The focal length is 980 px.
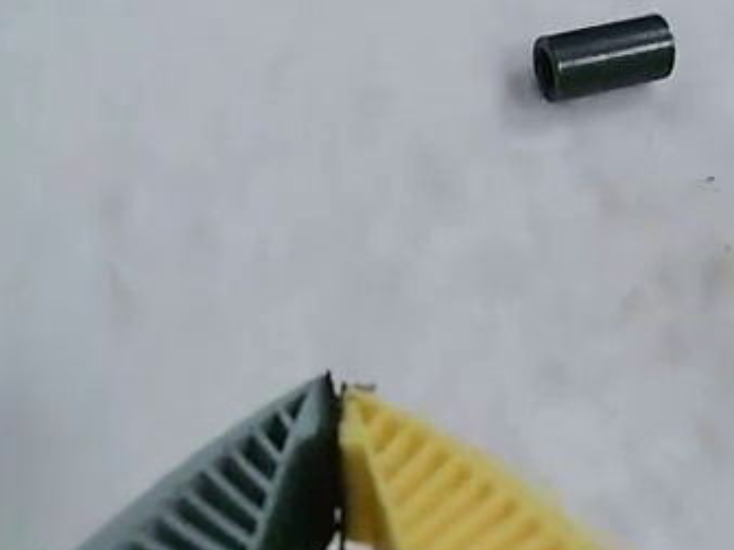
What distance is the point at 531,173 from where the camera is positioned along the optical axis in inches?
10.27

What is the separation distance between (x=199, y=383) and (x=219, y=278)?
0.028 meters

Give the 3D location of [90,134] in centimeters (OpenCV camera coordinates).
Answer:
(-7.5, -3.8, 26.8)

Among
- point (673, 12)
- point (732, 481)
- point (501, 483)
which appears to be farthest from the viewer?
point (673, 12)

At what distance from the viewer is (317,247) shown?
0.252 metres

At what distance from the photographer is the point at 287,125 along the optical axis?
0.269 m

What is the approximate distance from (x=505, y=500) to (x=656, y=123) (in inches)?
7.37

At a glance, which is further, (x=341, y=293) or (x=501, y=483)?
(x=341, y=293)

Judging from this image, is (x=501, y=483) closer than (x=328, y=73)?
Yes

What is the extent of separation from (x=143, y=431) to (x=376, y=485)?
13.4cm

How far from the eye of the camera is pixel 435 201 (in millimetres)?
258

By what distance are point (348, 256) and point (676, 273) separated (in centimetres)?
8.3

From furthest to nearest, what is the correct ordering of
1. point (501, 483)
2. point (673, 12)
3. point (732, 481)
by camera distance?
point (673, 12), point (732, 481), point (501, 483)

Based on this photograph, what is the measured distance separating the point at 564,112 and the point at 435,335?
0.076m

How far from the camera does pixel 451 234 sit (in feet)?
0.832

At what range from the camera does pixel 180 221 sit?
0.840ft

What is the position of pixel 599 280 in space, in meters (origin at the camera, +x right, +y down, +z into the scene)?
(0.059, 0.001, 0.247)

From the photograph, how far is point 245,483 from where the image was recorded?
10.9cm

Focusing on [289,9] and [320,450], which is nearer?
[320,450]

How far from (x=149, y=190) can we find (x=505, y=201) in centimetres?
9.4

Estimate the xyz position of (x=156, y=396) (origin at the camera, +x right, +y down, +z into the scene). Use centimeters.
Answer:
(-5.0, 2.8, 23.6)

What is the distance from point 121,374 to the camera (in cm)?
23.8

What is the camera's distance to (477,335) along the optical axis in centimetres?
24.1
